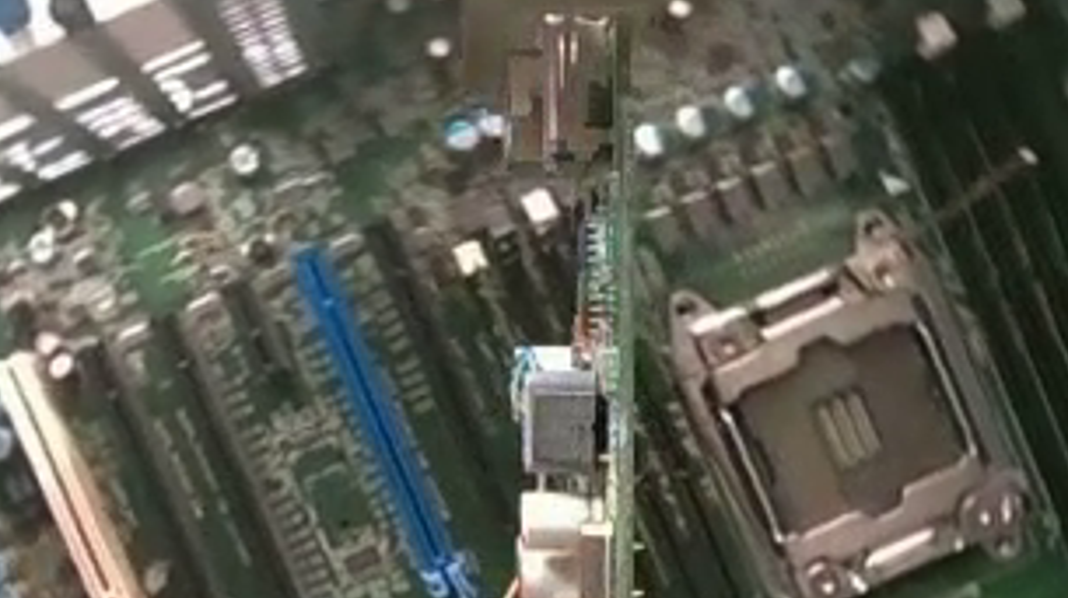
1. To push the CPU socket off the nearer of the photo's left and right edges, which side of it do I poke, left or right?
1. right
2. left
2. left
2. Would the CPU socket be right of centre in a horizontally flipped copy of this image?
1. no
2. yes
1. no
